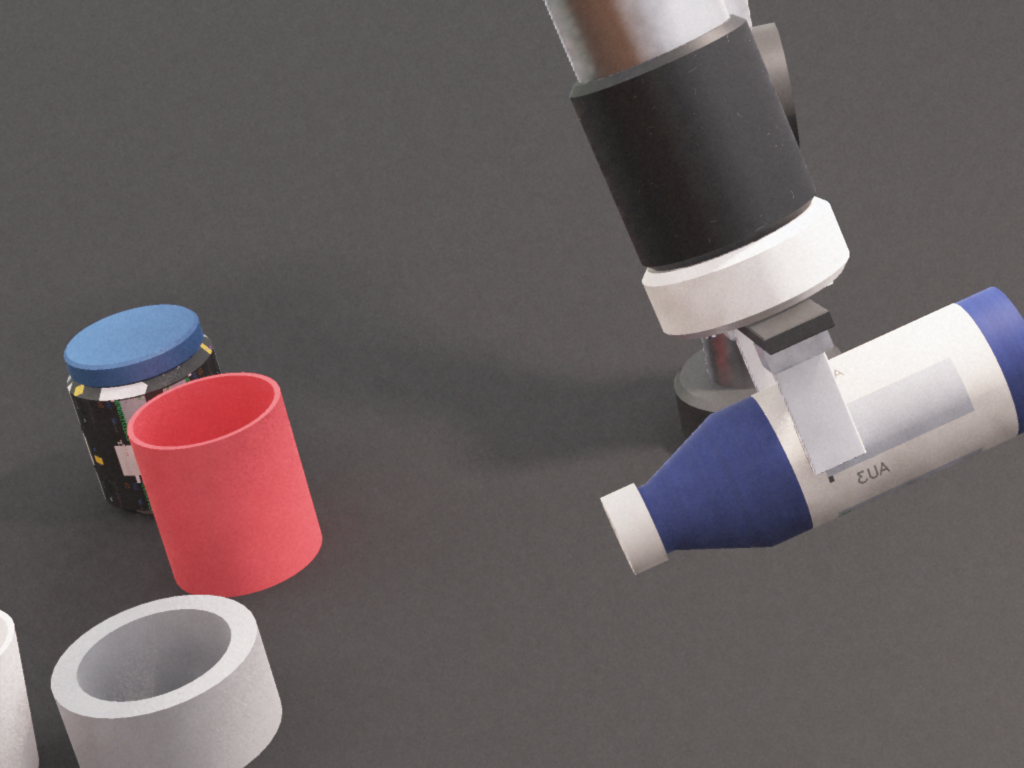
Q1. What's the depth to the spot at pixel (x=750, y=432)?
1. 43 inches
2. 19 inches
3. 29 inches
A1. 3

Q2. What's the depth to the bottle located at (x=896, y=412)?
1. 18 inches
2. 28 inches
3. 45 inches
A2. 2

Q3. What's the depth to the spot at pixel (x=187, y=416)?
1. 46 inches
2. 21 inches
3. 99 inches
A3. 1

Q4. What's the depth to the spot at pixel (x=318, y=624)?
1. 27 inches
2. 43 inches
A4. 2

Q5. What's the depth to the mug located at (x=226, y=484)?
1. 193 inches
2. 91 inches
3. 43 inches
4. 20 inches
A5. 3

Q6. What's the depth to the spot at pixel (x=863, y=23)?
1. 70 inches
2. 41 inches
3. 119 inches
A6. 1

